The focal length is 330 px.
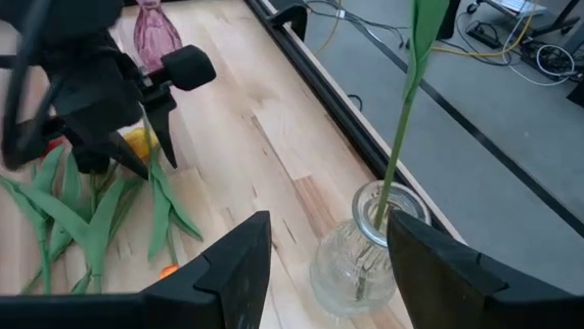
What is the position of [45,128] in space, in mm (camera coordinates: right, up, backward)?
(-203, 29, -275)

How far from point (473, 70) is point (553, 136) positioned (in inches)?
25.49

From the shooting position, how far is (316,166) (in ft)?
1.286

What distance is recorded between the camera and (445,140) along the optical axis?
5.592 ft

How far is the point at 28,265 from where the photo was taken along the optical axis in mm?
286

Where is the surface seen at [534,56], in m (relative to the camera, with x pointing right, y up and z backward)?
(1.693, 0.750, -2.258)

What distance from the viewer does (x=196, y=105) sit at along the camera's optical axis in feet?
1.433

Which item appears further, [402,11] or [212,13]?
[402,11]

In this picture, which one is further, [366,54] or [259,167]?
[366,54]

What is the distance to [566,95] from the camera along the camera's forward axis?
208.9cm

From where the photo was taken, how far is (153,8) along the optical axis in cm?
41.6

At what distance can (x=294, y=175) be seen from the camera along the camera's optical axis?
381mm

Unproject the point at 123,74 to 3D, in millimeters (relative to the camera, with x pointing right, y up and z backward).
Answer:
(-125, 67, -247)

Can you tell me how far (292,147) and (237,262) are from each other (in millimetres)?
343

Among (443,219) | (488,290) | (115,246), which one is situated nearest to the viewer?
(488,290)

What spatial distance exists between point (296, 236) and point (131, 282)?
154mm

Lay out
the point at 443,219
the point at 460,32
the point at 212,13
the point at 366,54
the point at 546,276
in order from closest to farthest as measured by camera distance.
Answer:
the point at 443,219
the point at 212,13
the point at 546,276
the point at 366,54
the point at 460,32

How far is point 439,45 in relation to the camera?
233.0 cm

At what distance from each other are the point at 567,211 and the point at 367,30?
64.53 inches

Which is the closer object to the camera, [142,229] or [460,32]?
[142,229]

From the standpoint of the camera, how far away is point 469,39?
2.426 metres

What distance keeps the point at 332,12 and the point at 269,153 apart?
7.728 ft

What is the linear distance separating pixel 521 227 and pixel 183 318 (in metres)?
1.722
